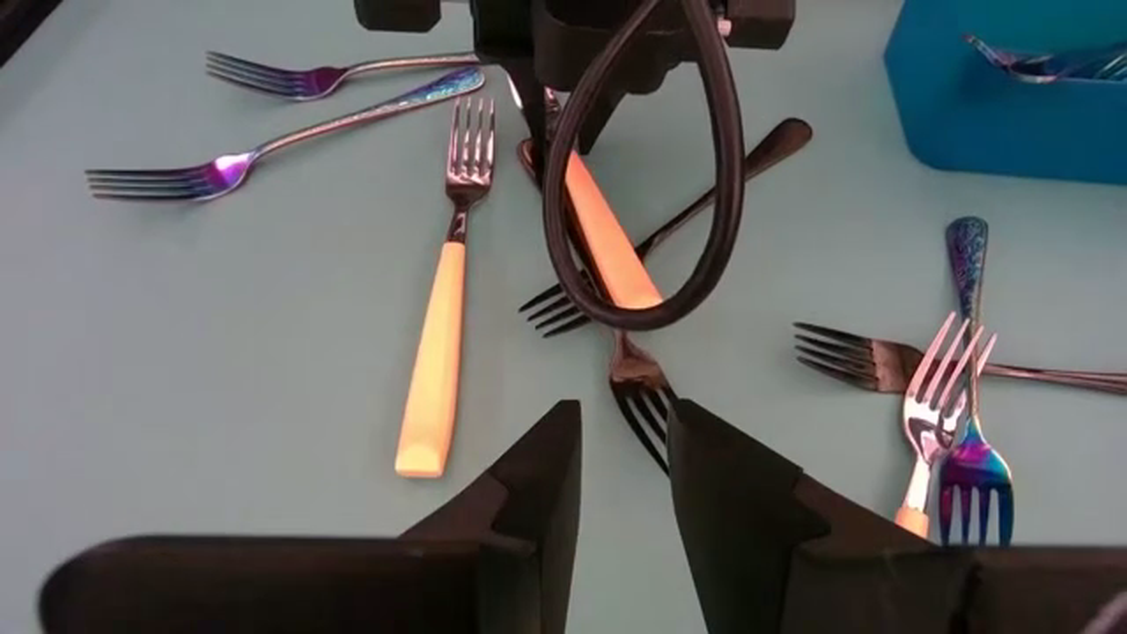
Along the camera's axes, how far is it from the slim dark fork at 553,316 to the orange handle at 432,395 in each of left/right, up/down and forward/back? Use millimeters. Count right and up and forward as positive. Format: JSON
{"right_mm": -49, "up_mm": -33, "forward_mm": -32}
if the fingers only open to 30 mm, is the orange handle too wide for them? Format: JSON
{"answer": false}
